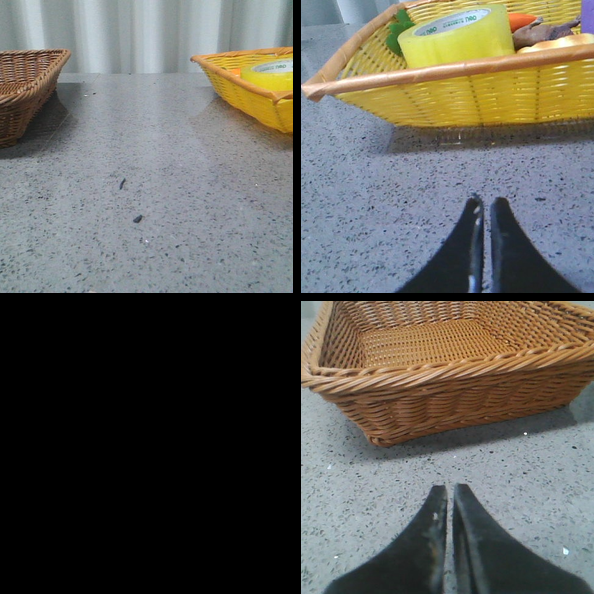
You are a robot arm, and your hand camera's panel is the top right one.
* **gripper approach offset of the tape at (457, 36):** 194 mm
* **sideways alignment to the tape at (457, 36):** 20 mm to the left
